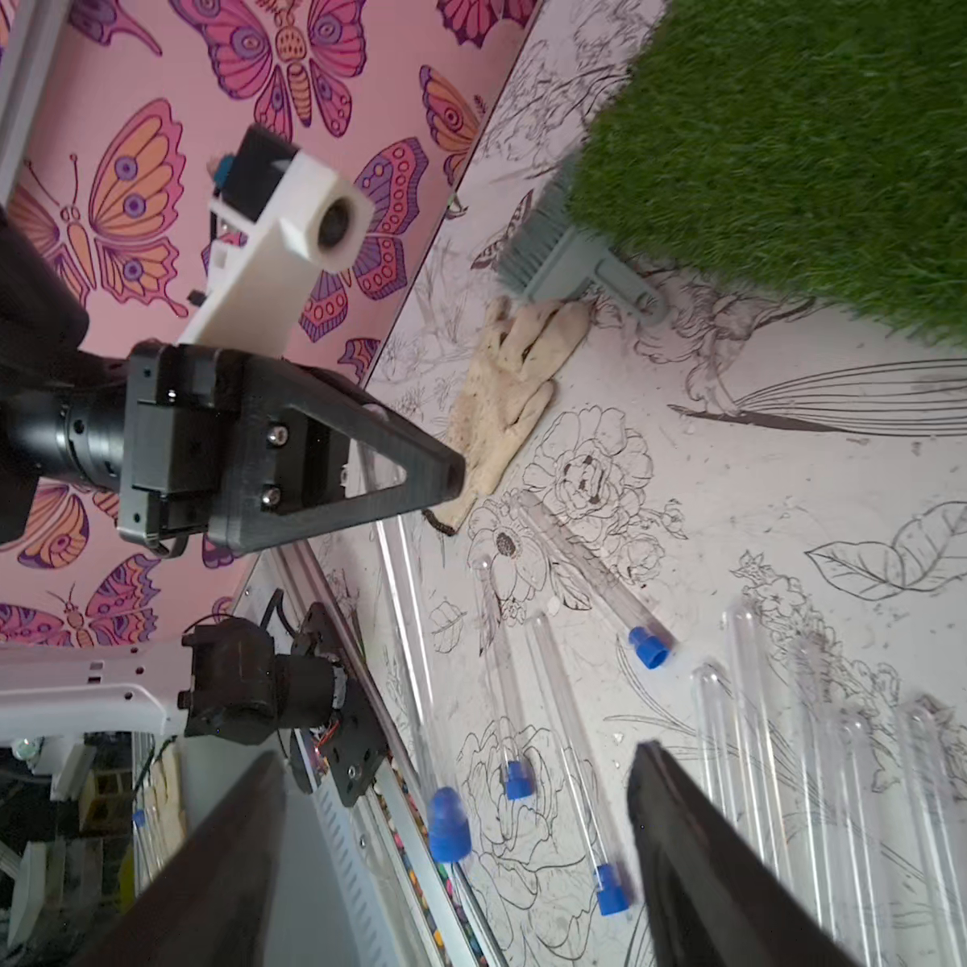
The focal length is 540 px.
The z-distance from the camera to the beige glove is 444 mm.
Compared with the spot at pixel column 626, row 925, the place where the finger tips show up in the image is higher.
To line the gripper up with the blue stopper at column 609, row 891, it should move 80 mm right and 232 mm down.
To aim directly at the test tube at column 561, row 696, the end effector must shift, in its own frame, down.
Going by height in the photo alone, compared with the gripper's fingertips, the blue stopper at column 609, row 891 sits lower.
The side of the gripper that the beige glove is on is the right.
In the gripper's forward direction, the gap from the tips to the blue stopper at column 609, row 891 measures 107 mm.
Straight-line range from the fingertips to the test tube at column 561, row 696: 286 mm.
